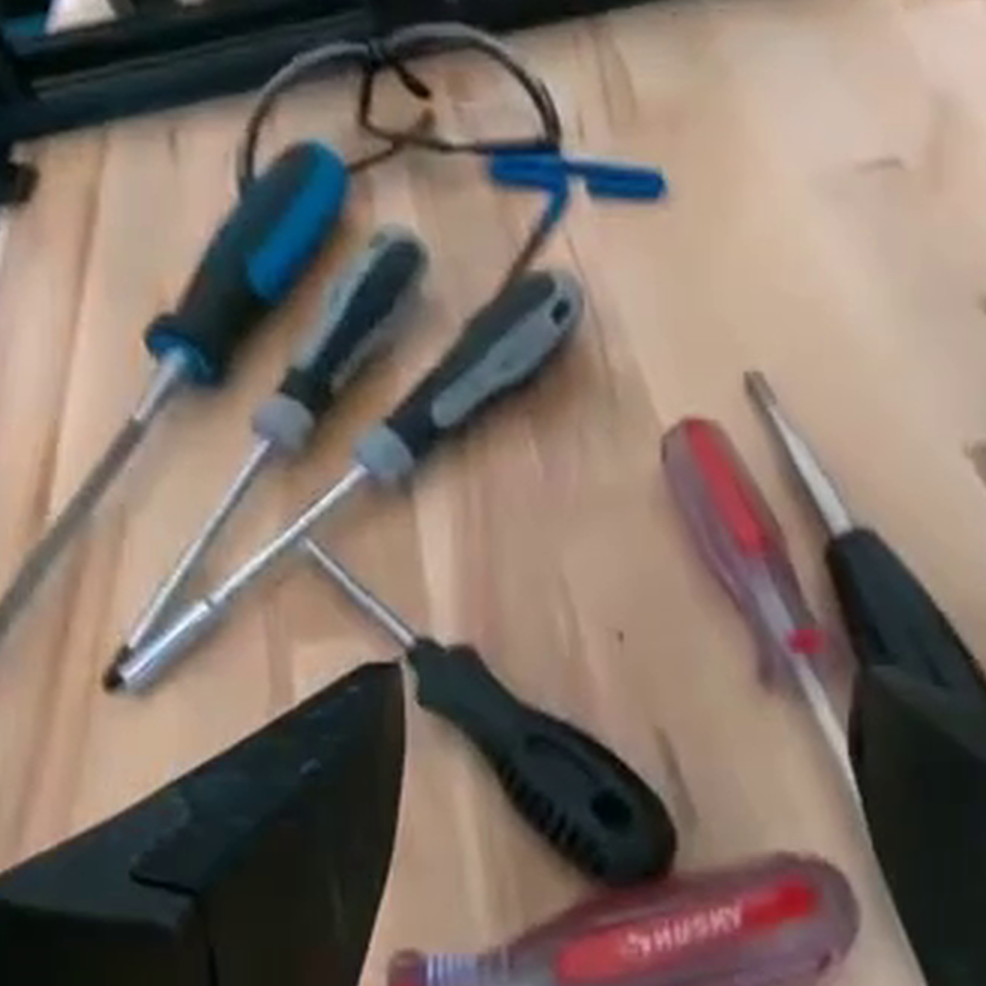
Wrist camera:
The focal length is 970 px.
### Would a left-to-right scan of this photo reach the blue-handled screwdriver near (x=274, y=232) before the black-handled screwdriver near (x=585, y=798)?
yes

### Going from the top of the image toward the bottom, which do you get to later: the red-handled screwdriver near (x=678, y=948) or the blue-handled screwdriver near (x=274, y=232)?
the red-handled screwdriver

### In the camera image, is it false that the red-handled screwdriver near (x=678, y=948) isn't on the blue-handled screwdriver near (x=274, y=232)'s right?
yes

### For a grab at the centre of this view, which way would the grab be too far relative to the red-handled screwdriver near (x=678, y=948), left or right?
left

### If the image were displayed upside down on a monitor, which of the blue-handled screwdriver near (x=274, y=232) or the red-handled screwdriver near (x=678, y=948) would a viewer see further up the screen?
the red-handled screwdriver

